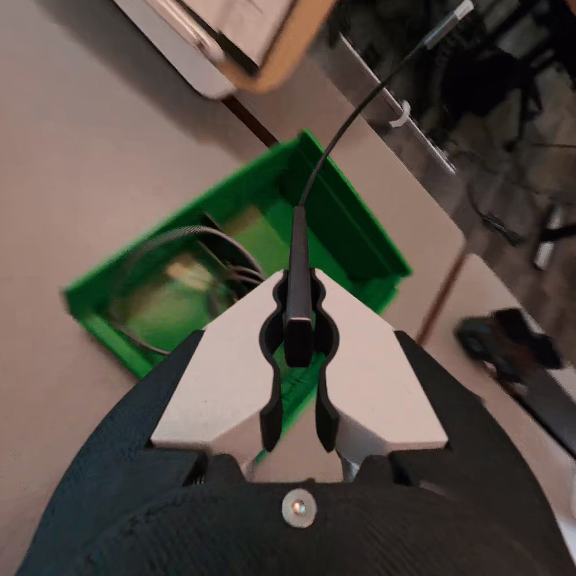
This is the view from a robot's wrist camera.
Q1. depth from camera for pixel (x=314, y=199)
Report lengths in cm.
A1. roughly 39.2 cm

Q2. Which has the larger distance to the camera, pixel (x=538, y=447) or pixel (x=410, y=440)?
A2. pixel (x=538, y=447)

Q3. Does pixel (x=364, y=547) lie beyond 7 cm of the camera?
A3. no

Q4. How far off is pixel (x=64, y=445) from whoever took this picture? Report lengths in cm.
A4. roughly 29.4 cm

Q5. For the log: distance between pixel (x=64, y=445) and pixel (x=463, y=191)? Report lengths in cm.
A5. roughly 198.5 cm

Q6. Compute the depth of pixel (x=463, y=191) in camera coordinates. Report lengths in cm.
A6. roughly 168.9 cm

